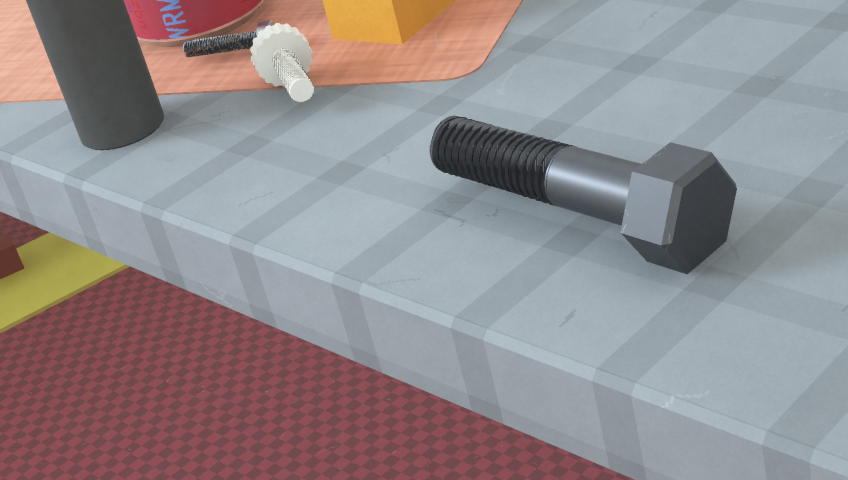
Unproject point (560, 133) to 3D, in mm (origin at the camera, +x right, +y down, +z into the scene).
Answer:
(38, -30, 403)

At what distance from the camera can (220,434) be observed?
5.874ft

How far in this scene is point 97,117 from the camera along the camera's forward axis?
454mm

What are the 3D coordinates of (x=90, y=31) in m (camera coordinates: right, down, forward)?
(-0.102, -0.064, 0.439)

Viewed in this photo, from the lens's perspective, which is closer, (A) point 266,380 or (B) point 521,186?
(B) point 521,186

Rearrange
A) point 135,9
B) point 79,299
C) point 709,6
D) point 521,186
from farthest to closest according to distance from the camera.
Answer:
point 79,299, point 135,9, point 709,6, point 521,186

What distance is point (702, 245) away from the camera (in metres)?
0.331

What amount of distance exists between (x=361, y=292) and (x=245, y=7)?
0.194 metres

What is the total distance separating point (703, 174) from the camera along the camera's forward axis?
32.4 centimetres

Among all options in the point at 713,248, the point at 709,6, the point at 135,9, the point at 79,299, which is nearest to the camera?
the point at 713,248

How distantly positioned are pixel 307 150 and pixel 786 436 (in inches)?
7.66

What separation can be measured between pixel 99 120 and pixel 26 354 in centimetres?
167.6

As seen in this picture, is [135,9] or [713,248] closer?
[713,248]

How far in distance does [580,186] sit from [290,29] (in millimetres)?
154

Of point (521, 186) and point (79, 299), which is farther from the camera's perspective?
point (79, 299)

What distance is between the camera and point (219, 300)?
41.8cm

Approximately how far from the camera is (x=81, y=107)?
453 mm

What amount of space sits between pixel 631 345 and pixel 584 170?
5.0 centimetres

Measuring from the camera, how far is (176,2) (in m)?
0.508

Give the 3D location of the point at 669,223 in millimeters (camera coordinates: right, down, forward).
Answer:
(55, -4, 321)

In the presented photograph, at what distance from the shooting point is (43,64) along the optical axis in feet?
1.760

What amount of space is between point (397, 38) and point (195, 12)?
0.263 feet

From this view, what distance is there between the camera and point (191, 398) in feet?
6.135
